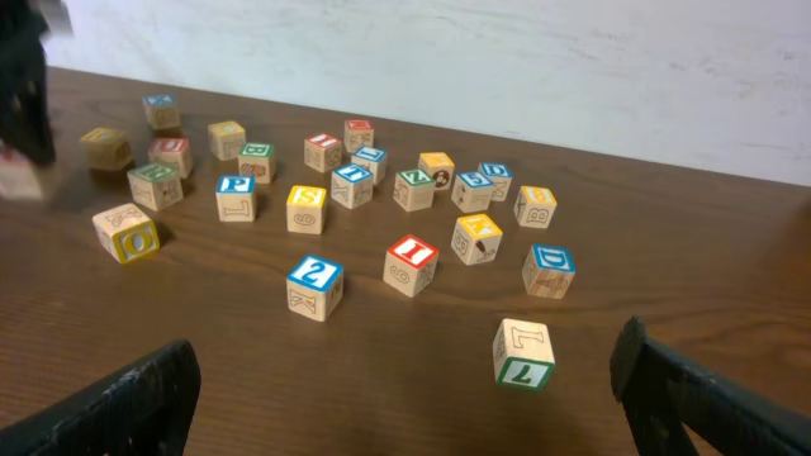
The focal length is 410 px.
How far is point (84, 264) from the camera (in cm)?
30.3
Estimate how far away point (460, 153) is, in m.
0.535
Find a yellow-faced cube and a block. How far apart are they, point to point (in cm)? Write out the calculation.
Yellow-faced cube: at (308, 196), depth ~ 35.4 cm
Block: at (317, 276), depth ~ 27.9 cm
Gap in the image plane ~ 6.4 cm
Depth gap = 35.4 - 27.9 = 7.5 cm
Straight-line distance = sqrt(gap in the image plane**2 + depth gap**2) = sqrt(6.4**2 + 7.5**2) = 9.9 cm
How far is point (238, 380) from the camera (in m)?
0.244
